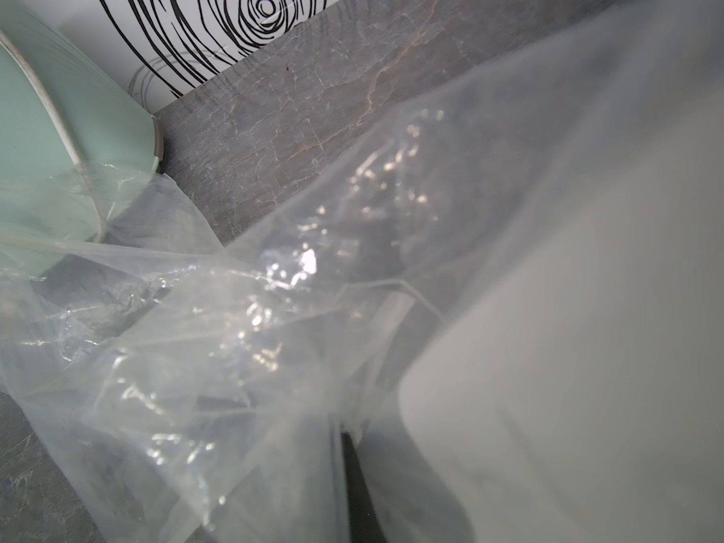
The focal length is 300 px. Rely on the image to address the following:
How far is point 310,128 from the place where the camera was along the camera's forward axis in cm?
26.8

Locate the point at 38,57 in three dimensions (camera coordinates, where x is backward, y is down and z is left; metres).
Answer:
(-0.208, -0.153, 0.247)

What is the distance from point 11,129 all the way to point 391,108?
29.1 centimetres

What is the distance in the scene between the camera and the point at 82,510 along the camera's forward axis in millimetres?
203

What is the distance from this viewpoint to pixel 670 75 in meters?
0.191

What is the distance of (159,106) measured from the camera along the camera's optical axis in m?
0.403

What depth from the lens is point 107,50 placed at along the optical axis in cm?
33.7

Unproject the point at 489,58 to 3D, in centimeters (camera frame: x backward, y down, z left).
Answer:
(-23.5, -14.7, -9.2)

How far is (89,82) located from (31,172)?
0.091 m

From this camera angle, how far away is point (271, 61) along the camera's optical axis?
32.6 cm

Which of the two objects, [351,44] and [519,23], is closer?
[519,23]

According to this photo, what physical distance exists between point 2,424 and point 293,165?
37.1 cm

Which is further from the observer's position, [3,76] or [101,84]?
[101,84]

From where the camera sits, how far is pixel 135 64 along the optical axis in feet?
1.170

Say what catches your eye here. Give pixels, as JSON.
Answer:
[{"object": "bag", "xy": [230, 338]}]

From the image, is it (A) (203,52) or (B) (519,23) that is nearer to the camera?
(B) (519,23)

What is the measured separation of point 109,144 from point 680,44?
0.415 metres

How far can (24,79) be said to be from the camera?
7.74 inches
